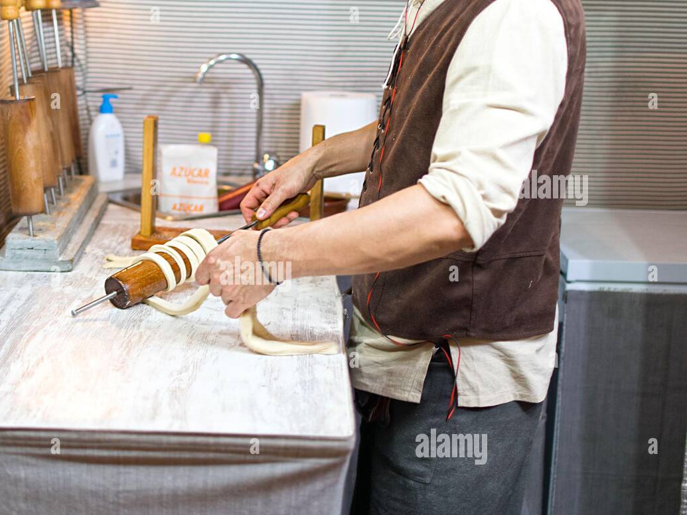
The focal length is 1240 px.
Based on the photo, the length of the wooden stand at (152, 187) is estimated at 0.37 metres.
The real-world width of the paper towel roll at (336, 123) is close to 0.18 metres.
